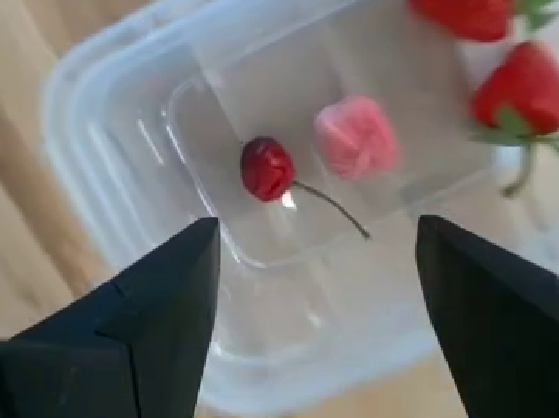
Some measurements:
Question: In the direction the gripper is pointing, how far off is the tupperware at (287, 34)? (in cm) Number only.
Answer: 8.5

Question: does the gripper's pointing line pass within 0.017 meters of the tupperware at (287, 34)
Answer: No.

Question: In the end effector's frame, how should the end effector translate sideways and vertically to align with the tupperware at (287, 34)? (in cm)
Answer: left: 0.6 / up: 3.3

